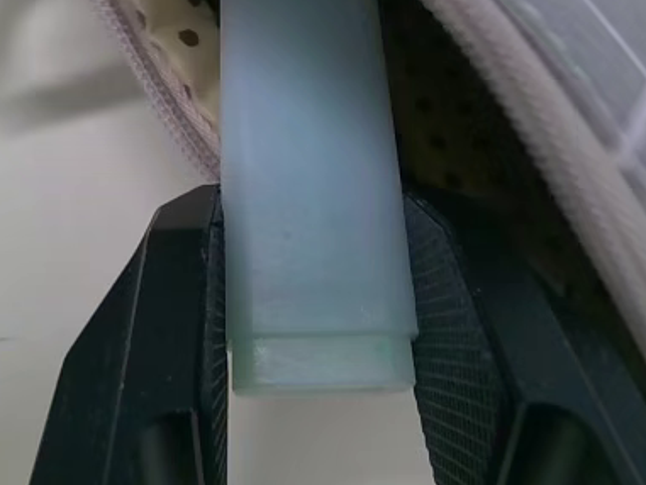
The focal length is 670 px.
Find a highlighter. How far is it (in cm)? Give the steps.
Position in the image: (311, 143)
Opposite edges: (221, 150), (395, 143)
Size in pixels = √((395 − 221)² + (150 − 143)²) = 174 px
Actual size ≈ 2.2 cm
Depth = focal length × actual size ÷ size in pixels = 670 × 2.2 ÷ 174 = 8.5 cm
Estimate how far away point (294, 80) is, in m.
0.09
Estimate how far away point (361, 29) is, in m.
0.09
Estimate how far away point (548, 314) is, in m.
0.06
